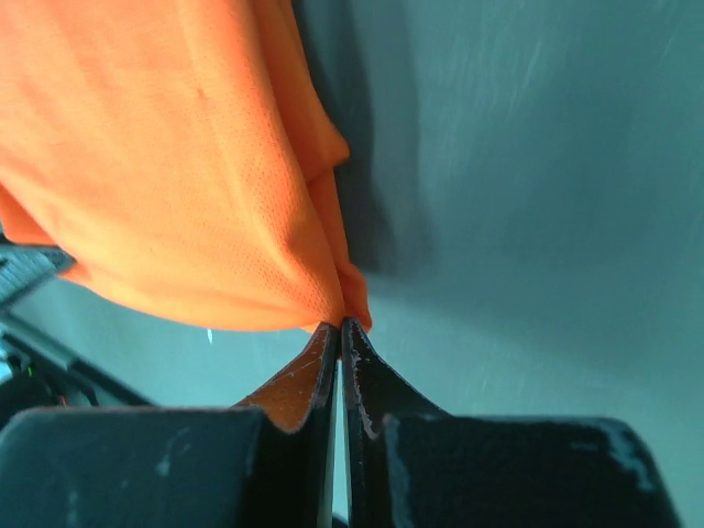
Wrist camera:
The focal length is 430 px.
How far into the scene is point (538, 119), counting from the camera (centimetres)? 10.9 cm
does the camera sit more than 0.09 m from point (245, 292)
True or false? true
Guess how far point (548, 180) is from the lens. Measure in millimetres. 114 mm
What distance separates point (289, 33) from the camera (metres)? 0.132 m
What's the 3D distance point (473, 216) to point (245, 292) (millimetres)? 95 mm
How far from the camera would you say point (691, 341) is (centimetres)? 11.4 cm
